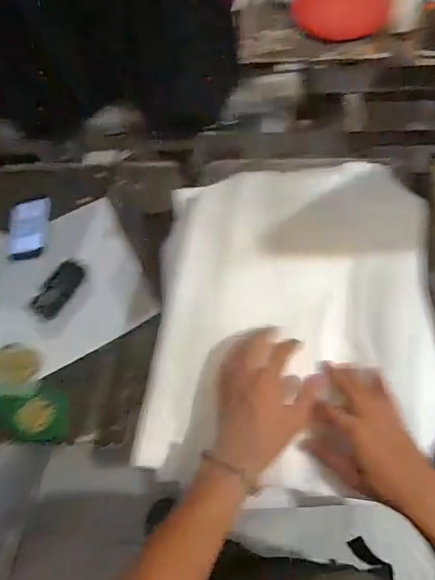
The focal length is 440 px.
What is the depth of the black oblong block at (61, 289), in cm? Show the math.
Edges: (79, 263), (36, 314)
Actual size ~ 11.5 cm
Apparent size = sqrt((79 - 36)**2 + (314 - 263)**2) = 67 px
Distance = focal length * actual size / apparent size = 440 * 11.5 / 67 = 75.5 cm
